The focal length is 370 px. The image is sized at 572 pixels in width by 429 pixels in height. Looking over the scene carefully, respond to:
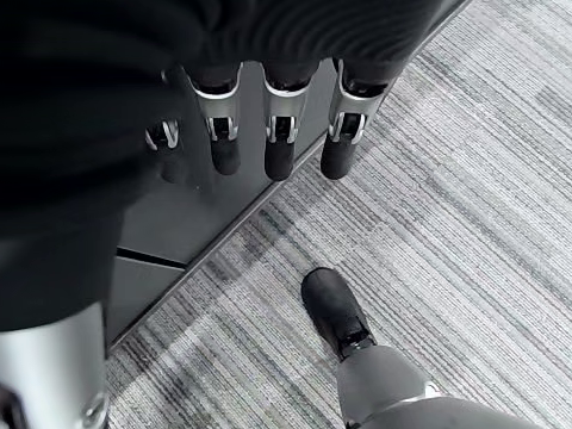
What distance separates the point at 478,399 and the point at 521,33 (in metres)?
0.56

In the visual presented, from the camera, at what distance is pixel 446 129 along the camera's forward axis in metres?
0.62

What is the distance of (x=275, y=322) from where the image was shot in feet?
1.83

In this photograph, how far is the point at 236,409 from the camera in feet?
1.73

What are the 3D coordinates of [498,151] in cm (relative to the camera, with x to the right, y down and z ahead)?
(31.4, -8.9, 61.2)

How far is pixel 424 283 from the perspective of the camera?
0.56m

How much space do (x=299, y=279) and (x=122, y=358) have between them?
304 mm

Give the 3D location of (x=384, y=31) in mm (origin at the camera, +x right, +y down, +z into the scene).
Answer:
(18, -35, 80)

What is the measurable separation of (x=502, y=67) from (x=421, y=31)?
0.66m

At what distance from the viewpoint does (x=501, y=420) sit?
0.563ft

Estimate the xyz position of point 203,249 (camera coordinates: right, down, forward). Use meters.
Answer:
(-0.082, 0.035, 0.364)

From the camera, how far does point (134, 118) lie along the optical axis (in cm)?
6.2

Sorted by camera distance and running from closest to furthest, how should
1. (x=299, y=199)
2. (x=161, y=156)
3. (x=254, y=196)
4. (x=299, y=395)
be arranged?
(x=161, y=156) → (x=254, y=196) → (x=299, y=395) → (x=299, y=199)

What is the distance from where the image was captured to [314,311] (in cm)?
53.5

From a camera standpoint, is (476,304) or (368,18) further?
(476,304)

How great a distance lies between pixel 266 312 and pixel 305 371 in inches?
4.07

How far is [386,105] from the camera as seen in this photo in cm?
63.3

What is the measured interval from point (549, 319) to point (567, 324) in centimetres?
2.4

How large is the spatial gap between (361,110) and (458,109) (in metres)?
0.55

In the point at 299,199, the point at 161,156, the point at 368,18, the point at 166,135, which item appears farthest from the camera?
the point at 299,199

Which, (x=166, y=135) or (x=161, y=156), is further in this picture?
(x=161, y=156)

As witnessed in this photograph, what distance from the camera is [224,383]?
0.54 m

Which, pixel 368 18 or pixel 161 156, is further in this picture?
pixel 161 156
